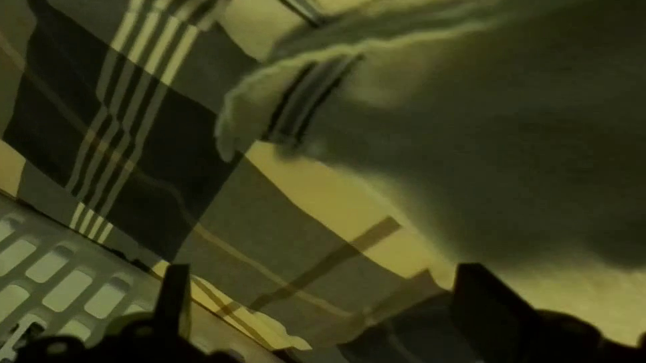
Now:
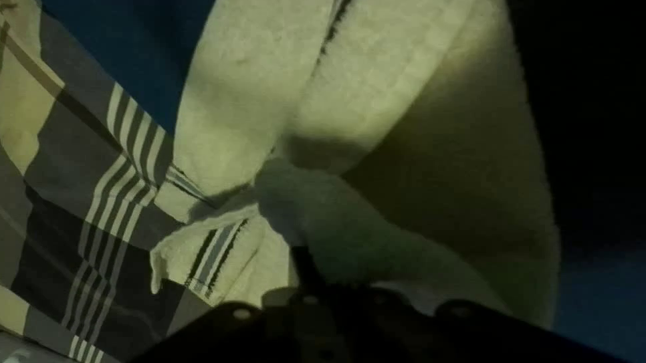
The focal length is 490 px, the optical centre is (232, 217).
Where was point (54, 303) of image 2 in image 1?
[58, 160]
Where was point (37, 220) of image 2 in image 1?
[41, 43]
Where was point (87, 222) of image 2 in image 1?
[114, 50]
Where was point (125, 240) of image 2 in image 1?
[165, 82]
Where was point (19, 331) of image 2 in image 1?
[12, 192]
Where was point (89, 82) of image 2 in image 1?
out of view
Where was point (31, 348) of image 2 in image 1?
[25, 213]
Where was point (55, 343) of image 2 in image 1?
[55, 210]
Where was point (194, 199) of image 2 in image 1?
[295, 18]
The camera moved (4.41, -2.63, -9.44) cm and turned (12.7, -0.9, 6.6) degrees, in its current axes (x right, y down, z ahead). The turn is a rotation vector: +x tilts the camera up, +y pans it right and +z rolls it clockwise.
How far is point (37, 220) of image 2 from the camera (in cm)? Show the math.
Match in image 1: (41, 43)
Lens distortion: small
Corrected for the turn = (41, 43) rotated by (-12.7, 0.9, -6.6) degrees = (47, 180)
Disparity in y = 180 - 220 = -40 px
Pixels from centre = 180 - 217 = -37 px
Depth = (focal length · move down - pixels from centre · move ahead) / disparity = (490 · (-2.63) - (-37) · (-9.44)) / (-40) = (-1288.7 - 349.28) / (-40) = -1637.98 / (-40) = 40.9 cm
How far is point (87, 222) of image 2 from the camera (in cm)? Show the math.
Match in image 1: (114, 50)
Lens distortion: small
Corrected for the turn = (114, 50) rotated by (-12.7, 0.9, -6.6) degrees = (116, 178)
Disparity in y = 178 - 222 = -44 px
Pixels from centre = 178 - 217 = -39 px
Depth = (focal length · move down - pixels from centre · move ahead) / disparity = (490 · (-2.63) - (-39) · (-9.44)) / (-44) = (-1288.7 - 368.16) / (-44) = -1656.86 / (-44) = 37.7 cm
